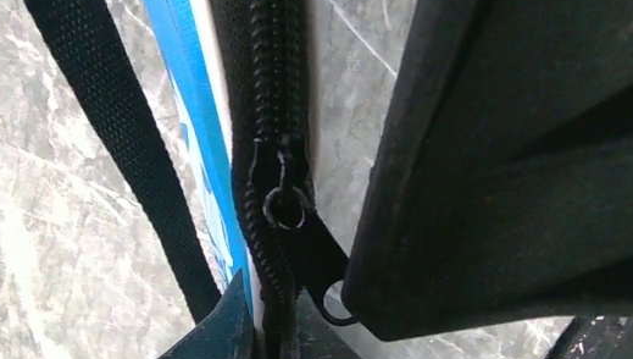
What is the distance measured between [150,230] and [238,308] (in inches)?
7.62

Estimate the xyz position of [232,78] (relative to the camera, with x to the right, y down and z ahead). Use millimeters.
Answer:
(-13, -15, 80)

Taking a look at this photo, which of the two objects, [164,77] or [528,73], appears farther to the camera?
[164,77]

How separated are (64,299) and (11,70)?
0.130 metres

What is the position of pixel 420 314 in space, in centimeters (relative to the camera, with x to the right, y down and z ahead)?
(1.5, 2.0, 7.7)

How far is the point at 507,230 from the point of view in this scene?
6.2cm

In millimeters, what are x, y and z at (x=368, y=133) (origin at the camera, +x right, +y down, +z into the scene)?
(26, -23, 272)

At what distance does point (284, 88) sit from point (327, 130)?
18.9 cm

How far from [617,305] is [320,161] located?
218 mm

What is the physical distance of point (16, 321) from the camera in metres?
0.303

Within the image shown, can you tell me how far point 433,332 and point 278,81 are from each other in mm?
45

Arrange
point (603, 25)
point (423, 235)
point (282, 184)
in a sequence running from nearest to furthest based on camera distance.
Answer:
point (603, 25), point (423, 235), point (282, 184)

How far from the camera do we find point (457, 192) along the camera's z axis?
6.0cm

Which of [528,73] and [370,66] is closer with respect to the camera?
[528,73]

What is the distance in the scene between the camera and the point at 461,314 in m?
0.074

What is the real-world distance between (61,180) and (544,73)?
0.281m

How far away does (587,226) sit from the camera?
5.9cm

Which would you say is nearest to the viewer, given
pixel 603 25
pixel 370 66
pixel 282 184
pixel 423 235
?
pixel 603 25

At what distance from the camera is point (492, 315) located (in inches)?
2.86

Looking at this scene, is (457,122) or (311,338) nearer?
(457,122)

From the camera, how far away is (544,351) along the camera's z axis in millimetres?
302

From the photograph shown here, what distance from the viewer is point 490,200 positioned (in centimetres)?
6.0

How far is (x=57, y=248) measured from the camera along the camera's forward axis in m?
0.290
